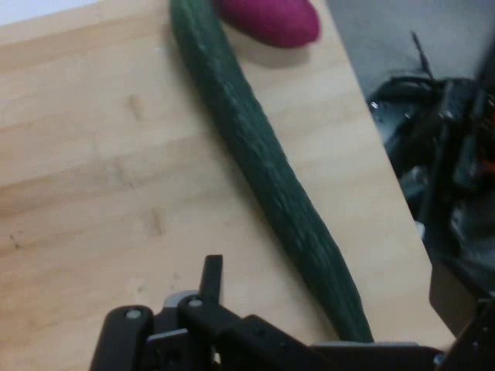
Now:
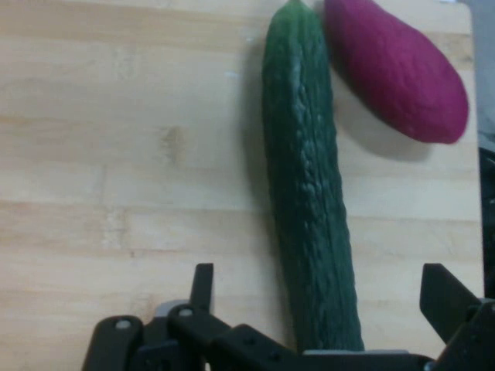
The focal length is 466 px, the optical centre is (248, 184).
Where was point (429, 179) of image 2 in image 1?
[315, 73]
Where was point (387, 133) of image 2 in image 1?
[277, 52]
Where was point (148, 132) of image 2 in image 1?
[114, 104]
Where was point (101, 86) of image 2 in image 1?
[73, 85]
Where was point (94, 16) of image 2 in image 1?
[53, 42]
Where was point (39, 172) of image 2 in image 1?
[51, 152]
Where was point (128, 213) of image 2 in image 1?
[119, 160]
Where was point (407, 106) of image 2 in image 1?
[277, 25]
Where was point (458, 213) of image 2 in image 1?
[343, 88]
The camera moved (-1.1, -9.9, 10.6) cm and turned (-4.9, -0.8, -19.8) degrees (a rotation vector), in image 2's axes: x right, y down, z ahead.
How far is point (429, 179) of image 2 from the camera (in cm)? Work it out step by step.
Match in image 1: (315, 73)
Lens distortion: small
With the camera's turn undone = (315, 73) rotated by (4.9, 0.8, 19.8) degrees = (365, 62)
Shift in y = 62 - 179 = -117 px
Pixels from centre = 62 - 184 = -122 px
Depth = (focal length × move down - pixels from centre × move ahead) / shift = (466 × (-9.9) - (-122) × 10.6) / (-117) = (-4613.4 - (-1293.2)) / (-117) = -3320.2 / (-117) = 28.4 cm
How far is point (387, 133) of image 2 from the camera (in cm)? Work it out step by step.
Match in image 1: (277, 52)
Lens distortion: small
With the camera's turn undone = (277, 52) rotated by (4.9, 0.8, 19.8) degrees = (336, 28)
Shift in y = 28 - 133 = -105 px
Pixels from centre = 28 - 184 = -156 px
Depth = (focal length × move down - pixels from centre × move ahead) / shift = (466 × (-9.9) - (-156) × 10.6) / (-105) = (-4613.4 - (-1653.6)) / (-105) = -2959.8 / (-105) = 28.2 cm
